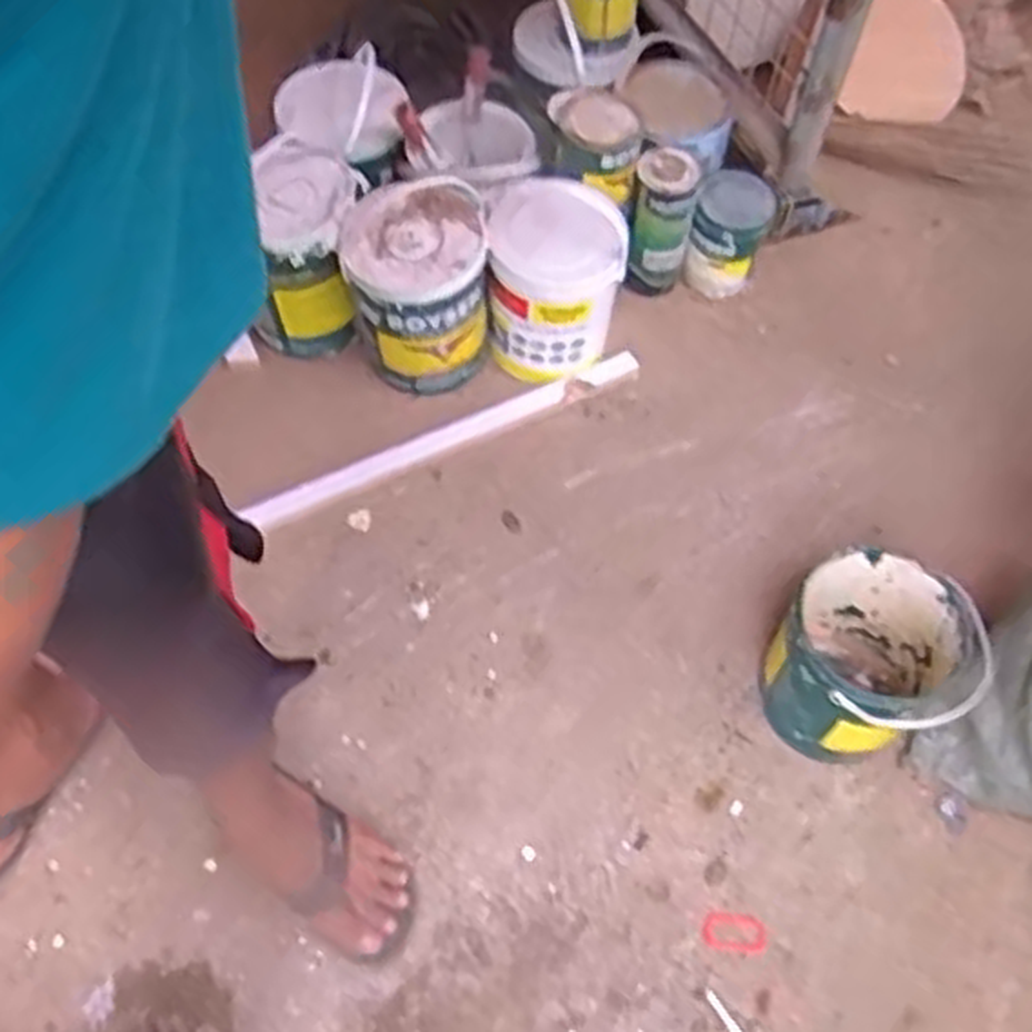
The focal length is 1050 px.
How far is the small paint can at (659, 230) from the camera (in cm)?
141.3
